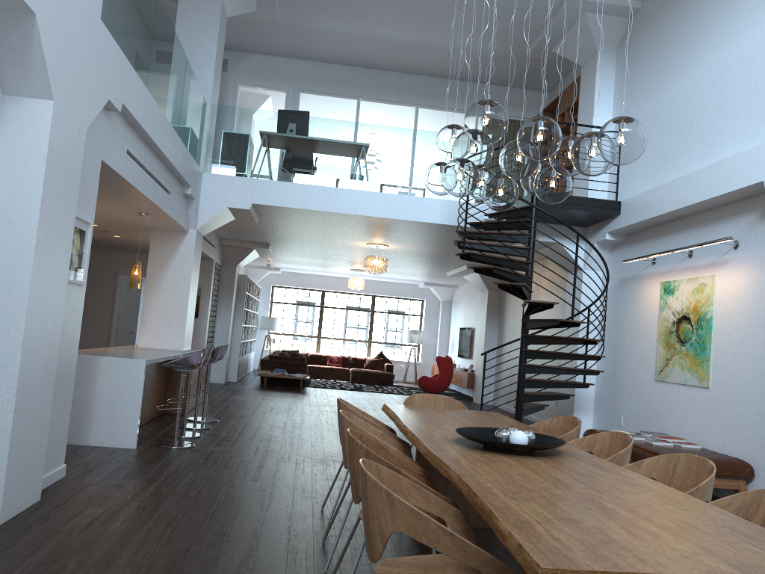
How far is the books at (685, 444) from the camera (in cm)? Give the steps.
Edge pixels: (673, 444), (700, 445)
Physical size ≈ 28.0 cm
Size in the image = √((700 - 673)² + (445 - 444)²) = 27 px
Focal length ≈ 660 px
Distance from the camera = focal length · physical size / size in the image = 660 · 28.0 / 27 = 684.4 cm
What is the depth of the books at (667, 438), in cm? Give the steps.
Edge pixels: (652, 436), (685, 439)
Physical size ≈ 36.0 cm
Size in the image = √((685 - 652)² + (439 - 436)²) = 33 px
Distance from the camera = focal length · physical size / size in the image = 660 · 36.0 / 33 = 720.0 cm
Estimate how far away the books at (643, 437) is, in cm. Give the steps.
Edge pixels: (632, 436), (657, 438)
Physical size ≈ 26.9 cm
Size in the image = √((657 - 632)² + (438 - 436)²) = 25 px
Distance from the camera = focal length · physical size / size in the image = 660 · 26.9 / 25 = 710.2 cm
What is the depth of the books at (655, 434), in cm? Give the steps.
Edge pixels: (640, 433), (670, 436)
Physical size ≈ 33.5 cm
Size in the image = √((670 - 640)² + (436 - 433)²) = 30 px
Distance from the camera = focal length · physical size / size in the image = 660 · 33.5 / 30 = 737.0 cm
